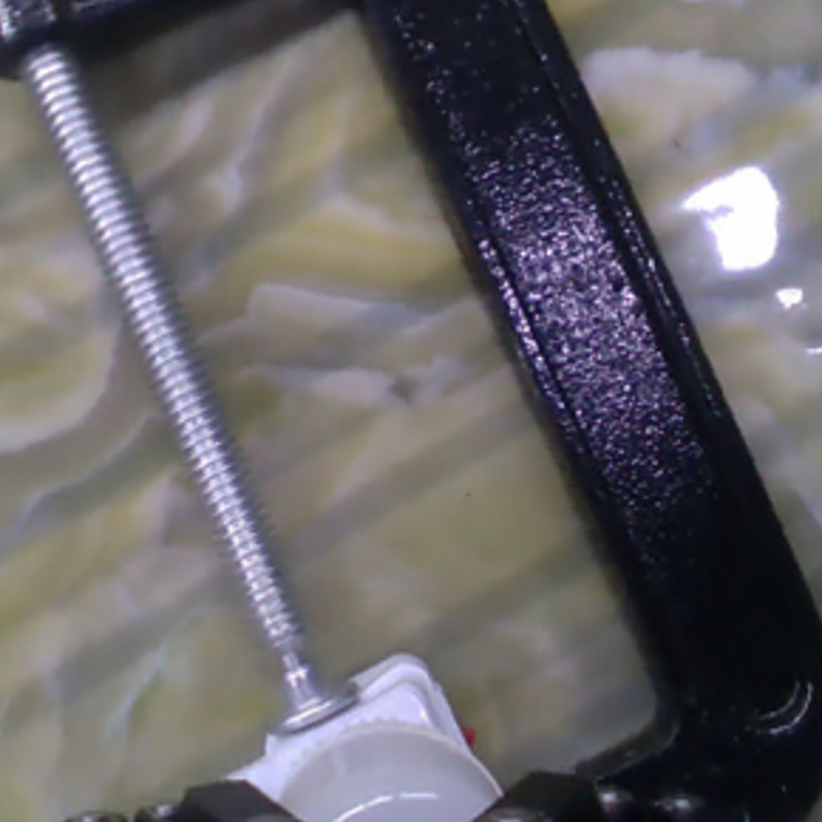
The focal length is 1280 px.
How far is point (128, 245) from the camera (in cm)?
31.1
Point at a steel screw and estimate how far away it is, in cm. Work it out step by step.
Location: (55, 80)
Edge pixels: (53, 46), (321, 721)
Size in pixels = sqrt((321 - 53)**2 + (721 - 46)**2) = 726 px
Actual size ~ 17.6 cm
Depth = focal length * actual size / size in pixels = 1280 * 17.6 / 726 = 31.0 cm
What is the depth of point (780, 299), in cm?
34.0
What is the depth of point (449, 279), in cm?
33.7
